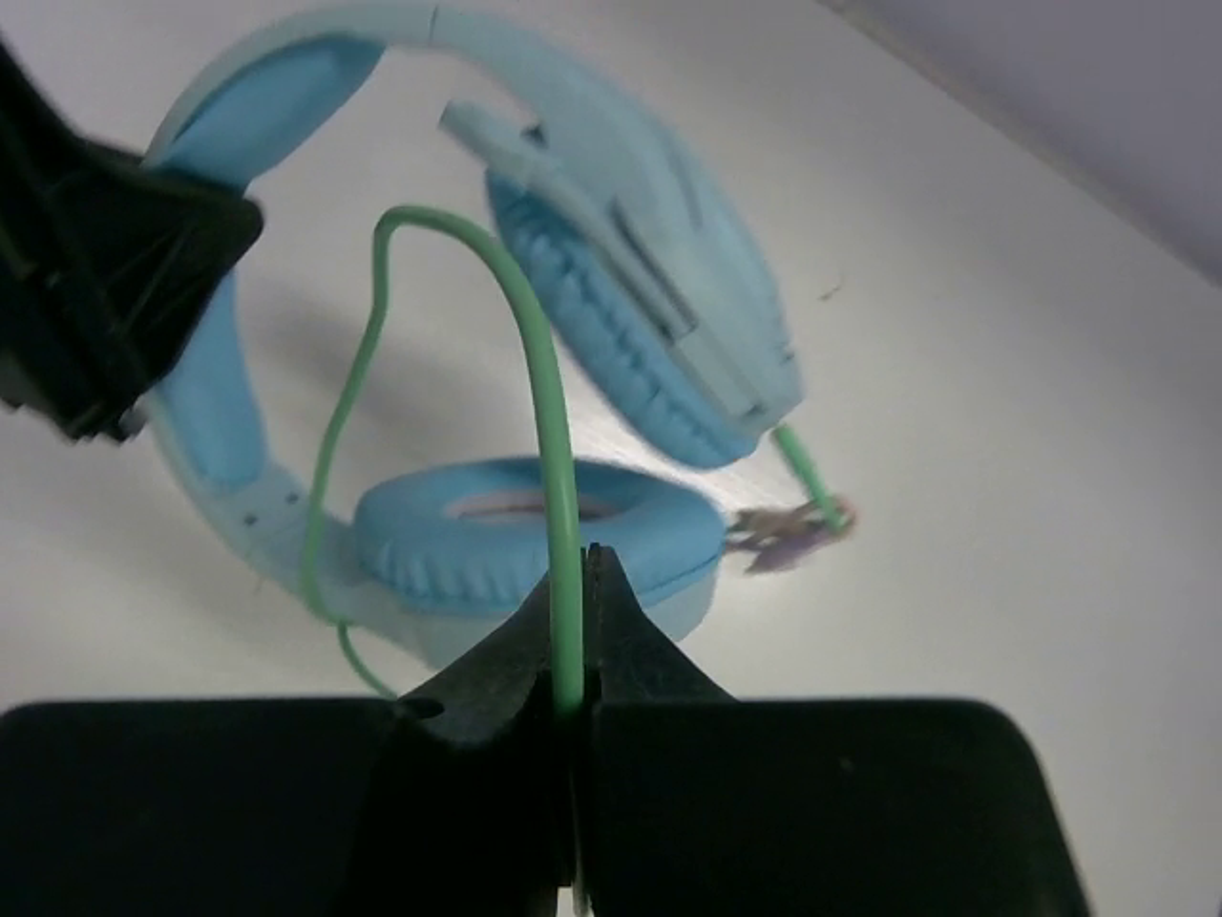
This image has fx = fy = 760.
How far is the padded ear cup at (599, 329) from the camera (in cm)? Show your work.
Physical size: about 2.1 cm
Edge pixels: (573, 352), (631, 302)
Size in the image = sqrt((631 - 573)^2 + (352 - 302)^2) = 77 px
Distance from the camera = focal length * physical size / size in the image = 760 * 2.1 / 77 = 20.7 cm
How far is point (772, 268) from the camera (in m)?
0.489
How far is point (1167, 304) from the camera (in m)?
0.570
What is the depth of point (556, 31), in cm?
47.0
